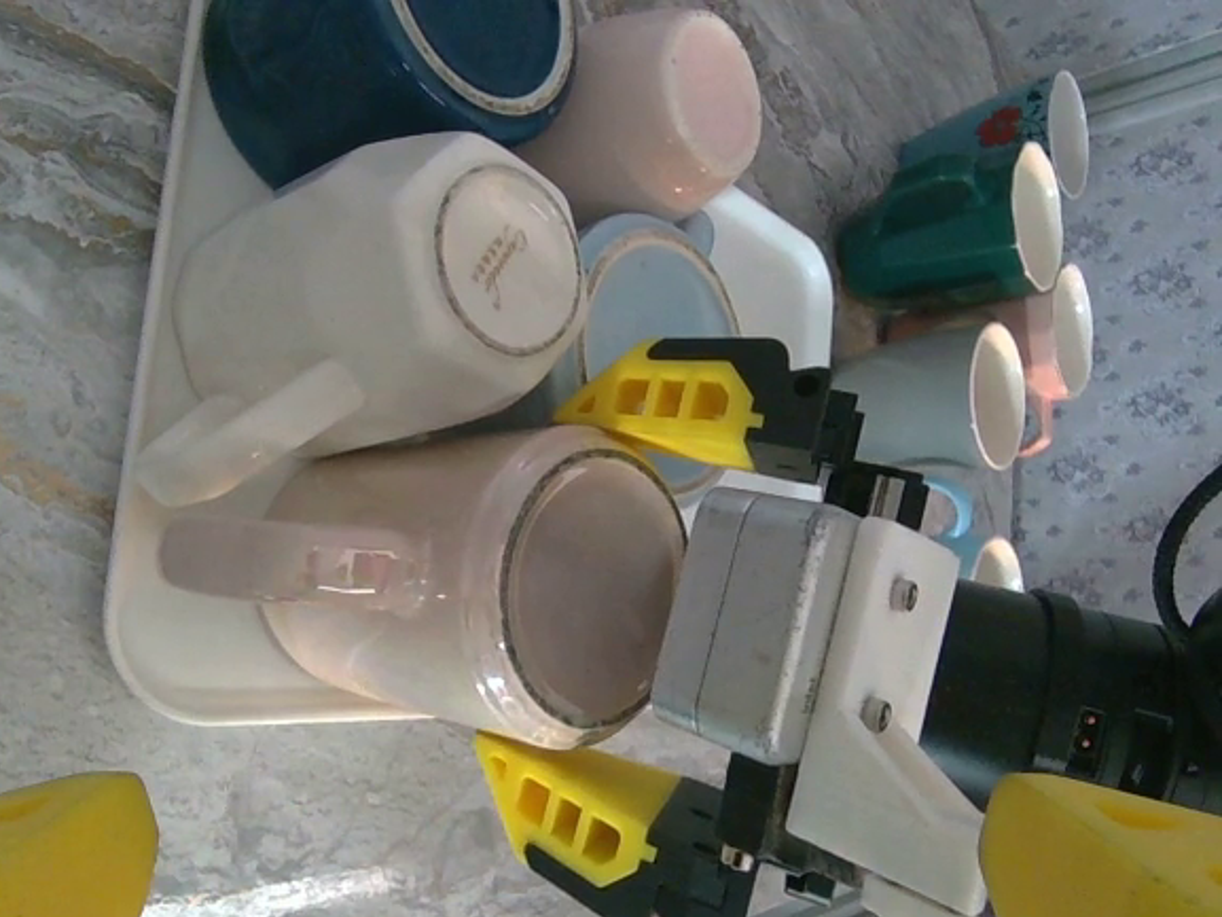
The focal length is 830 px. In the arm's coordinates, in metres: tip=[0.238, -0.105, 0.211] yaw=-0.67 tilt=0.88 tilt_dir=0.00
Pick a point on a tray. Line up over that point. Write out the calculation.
Tray: at (142, 636)
Spot straight below the gripper: (109, 664)
Gap right in the image ~ 0.011 m
Gap up in the image ~ 0.007 m
Image right, in the arm's axes = (cos(yaw), sin(yaw)) = (cos(-0.67), sin(-0.67)) = (0.784, -0.621)
Image up, in the arm's axes = (-sin(yaw), cos(yaw)) = (0.621, 0.784)
Move = gap right * image right + gap up * image up = 0.011 * (0.784, -0.621) + 0.007 * (0.621, 0.784) = (0.013, -0.001) m
New position = tip + move = (0.238, -0.105) + (0.013, -0.001) = (0.251, -0.106) m
Distance to move = sqrt(0.013**2 + (-0.001)**2) = 0.013 m
Lined up before moving (within 0.02 m)? 0.013 < 0.02, so yes
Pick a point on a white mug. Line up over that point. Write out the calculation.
White mug: at (354, 276)
Spot straight below the gripper: (109, 664)
Gap right in the image ~ 0.027 m
Gap up in the image ~ 0.094 m
Image right, in the arm's axes = (cos(yaw), sin(yaw)) = (cos(-0.67), sin(-0.67)) = (0.784, -0.621)
Image up, in the arm's axes = (-sin(yaw), cos(yaw)) = (0.621, 0.784)
Move = gap right * image right + gap up * image up = 0.027 * (0.784, -0.621) + 0.094 * (0.621, 0.784) = (0.080, 0.057) m
New position = tip + move = (0.238, -0.105) + (0.080, 0.057) = (0.318, -0.048) m
Distance to move = sqrt(0.080**2 + 0.057**2) = 0.098 m
Lined up before moving (within 0.02 m)? 0.098 >= 0.02, so no
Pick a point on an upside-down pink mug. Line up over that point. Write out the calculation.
Upside-down pink mug: at (397, 572)
Spot straight below the gripper: (109, 664)
Gap right in the image ~ 0.041 m
Gap up in the image ~ 0.026 m
Image right, in the arm's axes = (cos(yaw), sin(yaw)) = (cos(-0.67), sin(-0.67)) = (0.784, -0.621)
Image up, in the arm's axes = (-sin(yaw), cos(yaw)) = (0.621, 0.784)
Move = gap right * image right + gap up * image up = 0.041 * (0.784, -0.621) + 0.026 * (0.621, 0.784) = (0.048, -0.005) m
New position = tip + move = (0.238, -0.105) + (0.048, -0.005) = (0.286, -0.110) m
Distance to move = sqrt(0.048**2 + (-0.005)**2) = 0.048 m
Lined up before moving (within 0.02 m)? 0.048 >= 0.02, so no
